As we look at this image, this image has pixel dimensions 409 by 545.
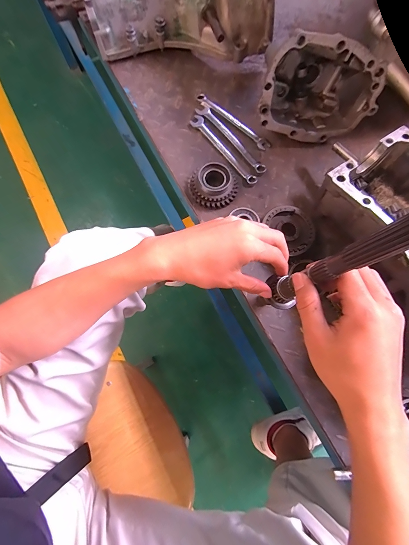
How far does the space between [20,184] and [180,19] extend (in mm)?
1050

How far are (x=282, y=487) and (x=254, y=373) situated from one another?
0.340 m

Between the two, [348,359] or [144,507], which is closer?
[348,359]

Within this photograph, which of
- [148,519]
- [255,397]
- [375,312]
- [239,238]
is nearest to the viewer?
[375,312]

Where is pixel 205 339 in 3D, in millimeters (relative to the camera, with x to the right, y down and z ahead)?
(4, 246, 994)

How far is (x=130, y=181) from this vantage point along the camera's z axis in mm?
1207

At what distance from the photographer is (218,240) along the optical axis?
274mm

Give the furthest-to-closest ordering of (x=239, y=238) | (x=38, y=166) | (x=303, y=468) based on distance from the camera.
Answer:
(x=38, y=166), (x=303, y=468), (x=239, y=238)

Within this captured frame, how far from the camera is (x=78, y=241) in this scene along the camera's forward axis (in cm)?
36.5

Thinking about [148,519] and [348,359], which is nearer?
[348,359]

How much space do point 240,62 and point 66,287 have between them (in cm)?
48.0

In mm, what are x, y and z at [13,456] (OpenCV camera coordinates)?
(-288, 276, 410)

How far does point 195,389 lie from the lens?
995 mm

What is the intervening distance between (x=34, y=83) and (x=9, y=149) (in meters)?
0.438

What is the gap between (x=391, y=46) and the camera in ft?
1.330

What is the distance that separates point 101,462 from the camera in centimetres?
56.1

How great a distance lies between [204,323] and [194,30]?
790 mm

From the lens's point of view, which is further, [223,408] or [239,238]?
[223,408]

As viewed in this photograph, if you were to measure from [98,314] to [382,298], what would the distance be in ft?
0.953

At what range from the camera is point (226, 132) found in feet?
1.505

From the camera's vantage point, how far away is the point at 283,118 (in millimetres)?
444

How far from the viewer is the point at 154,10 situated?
45.0 centimetres

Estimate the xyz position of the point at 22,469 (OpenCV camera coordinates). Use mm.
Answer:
(-274, 297, 411)
